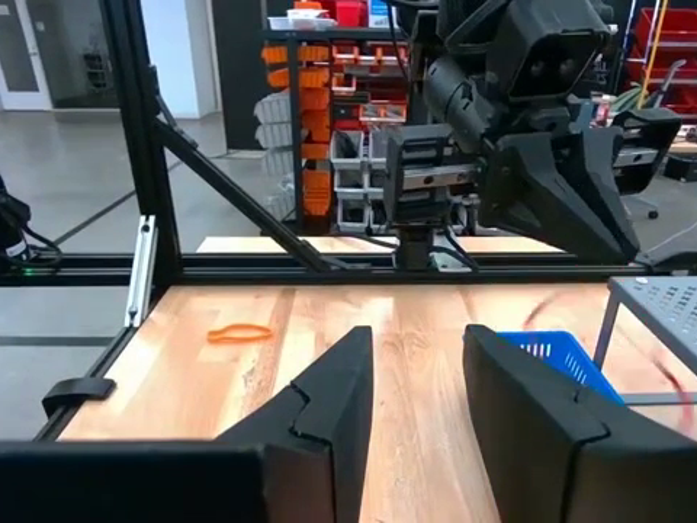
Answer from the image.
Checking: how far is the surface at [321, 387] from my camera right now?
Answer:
0.073m
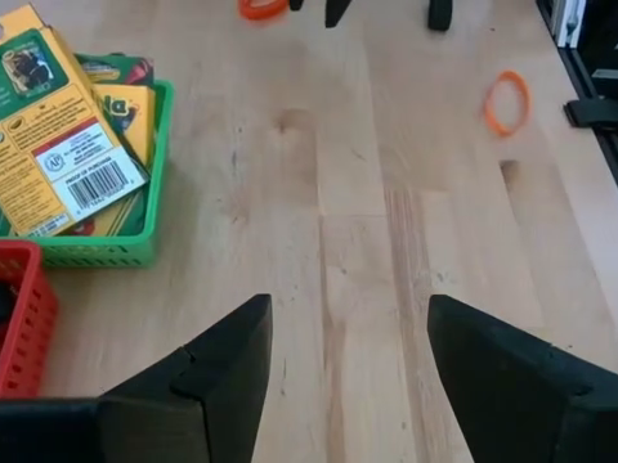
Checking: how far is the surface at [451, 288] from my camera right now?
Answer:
0.265m
